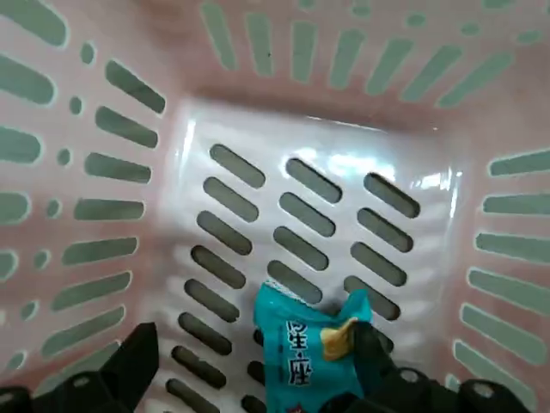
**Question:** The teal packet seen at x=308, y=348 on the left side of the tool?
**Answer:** Nope

